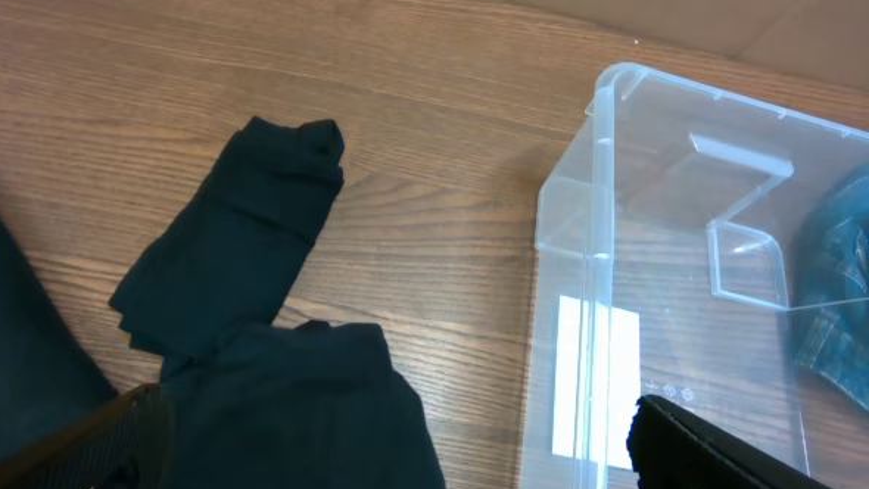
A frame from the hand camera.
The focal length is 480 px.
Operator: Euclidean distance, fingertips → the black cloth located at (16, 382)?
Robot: 28.7 cm
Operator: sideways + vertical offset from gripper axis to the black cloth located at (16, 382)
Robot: left by 22.0 cm / down by 12.0 cm
